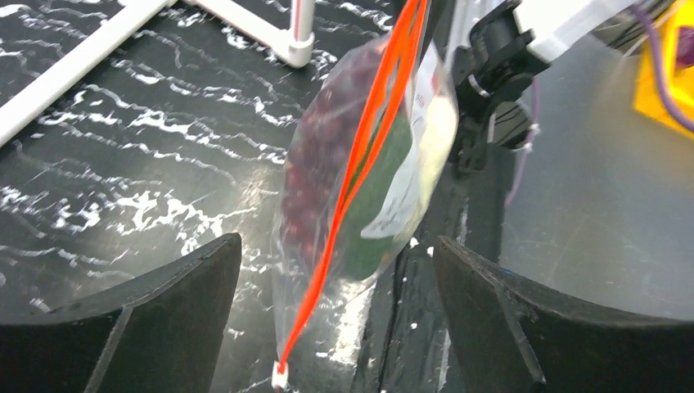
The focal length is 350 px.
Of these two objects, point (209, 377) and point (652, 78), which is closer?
point (209, 377)

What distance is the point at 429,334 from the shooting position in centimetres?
40.1

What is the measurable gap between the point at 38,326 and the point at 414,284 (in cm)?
39.9

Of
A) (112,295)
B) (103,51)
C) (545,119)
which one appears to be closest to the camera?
(112,295)

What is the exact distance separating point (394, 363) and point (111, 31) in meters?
0.52

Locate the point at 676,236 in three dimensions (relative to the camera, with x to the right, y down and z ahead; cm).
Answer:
(49.2, 5.3, 51.1)

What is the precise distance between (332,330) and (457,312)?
286 mm

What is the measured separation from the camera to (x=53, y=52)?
0.42 m

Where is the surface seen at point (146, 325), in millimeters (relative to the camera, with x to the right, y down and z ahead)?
(-43, 28, 78)

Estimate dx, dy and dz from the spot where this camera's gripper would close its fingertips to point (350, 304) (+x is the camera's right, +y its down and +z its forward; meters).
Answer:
(0.014, 0.099, 0.246)

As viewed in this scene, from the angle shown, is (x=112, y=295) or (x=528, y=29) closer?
(x=112, y=295)

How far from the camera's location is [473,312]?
0.10 meters

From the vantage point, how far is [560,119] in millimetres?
541

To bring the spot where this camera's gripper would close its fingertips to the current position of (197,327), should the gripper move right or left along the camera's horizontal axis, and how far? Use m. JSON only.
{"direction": "left", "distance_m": 0.041}

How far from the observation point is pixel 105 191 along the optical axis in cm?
38.4

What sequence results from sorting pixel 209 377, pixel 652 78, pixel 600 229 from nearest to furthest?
pixel 209 377, pixel 600 229, pixel 652 78

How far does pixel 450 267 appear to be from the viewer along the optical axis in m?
0.13

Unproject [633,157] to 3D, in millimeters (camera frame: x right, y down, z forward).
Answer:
(456, -66, 544)

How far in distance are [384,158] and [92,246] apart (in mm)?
342

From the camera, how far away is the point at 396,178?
0.20 meters

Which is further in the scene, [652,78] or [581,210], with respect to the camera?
[652,78]

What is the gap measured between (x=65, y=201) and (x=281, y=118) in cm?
25.6

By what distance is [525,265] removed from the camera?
0.45m

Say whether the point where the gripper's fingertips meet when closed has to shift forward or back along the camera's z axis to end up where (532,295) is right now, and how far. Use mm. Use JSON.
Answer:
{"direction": "back", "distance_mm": 66}

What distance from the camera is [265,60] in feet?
1.57

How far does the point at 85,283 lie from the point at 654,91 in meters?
0.82

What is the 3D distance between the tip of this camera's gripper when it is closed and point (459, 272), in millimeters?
54
